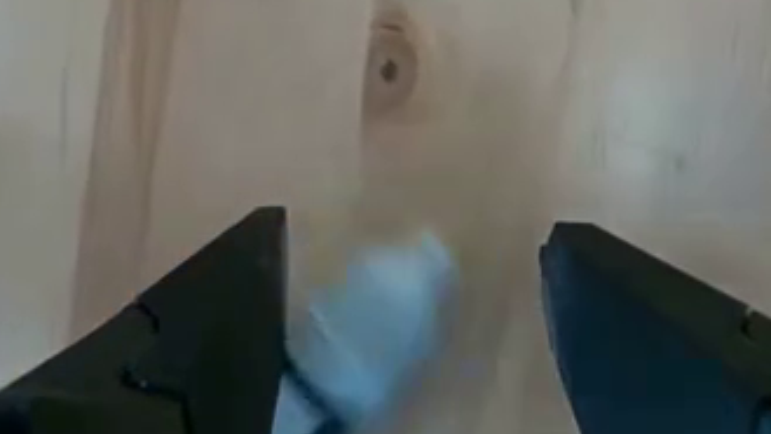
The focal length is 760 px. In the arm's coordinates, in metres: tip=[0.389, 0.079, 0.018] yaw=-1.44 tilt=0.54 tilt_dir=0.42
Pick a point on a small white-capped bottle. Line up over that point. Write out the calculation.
Small white-capped bottle: pixel (366, 329)
Spot straight below the gripper: (427, 245)
Error right in the image ≈ -0.010 m
Error up in the image ≈ -0.013 m
Image right, in the arm's axes = (cos(yaw), sin(yaw)) = (cos(-1.44), sin(-1.44)) = (0.130, -0.991)
Image up, in the arm's axes = (-sin(yaw), cos(yaw)) = (0.991, 0.130)
Move = error right × image right + error up × image up = -0.010 × (0.130, -0.991) + (-0.013) × (0.991, 0.130) = (-0.014, 0.008) m
Goal = tip + move = (0.389, 0.079) + (-0.014, 0.008) = (0.375, 0.087) m
Distance to move = √((-0.014)² + 0.008²) = 0.016 m
Already lined up (within 0.02 m)? 0.016 < 0.02, so yes
